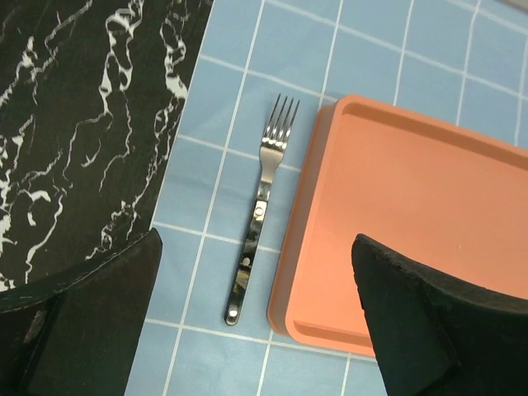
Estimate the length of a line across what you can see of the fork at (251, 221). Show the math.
Physical size ≈ 21.9 cm
Edges: (224, 320), (287, 97)
Size in pixels = √((287 - 224)² + (320 - 97)²) = 232 px
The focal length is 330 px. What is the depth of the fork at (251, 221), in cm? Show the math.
Distance = focal length × physical size / size in pixels = 330 × 21.9 / 232 = 31.2 cm
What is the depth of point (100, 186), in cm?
27.8
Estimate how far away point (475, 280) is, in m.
0.329
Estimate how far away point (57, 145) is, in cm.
27.4
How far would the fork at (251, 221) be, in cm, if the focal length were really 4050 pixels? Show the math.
Distance = focal length × physical size / size in pixels = 4050 × 21.9 / 232 = 382.3 cm
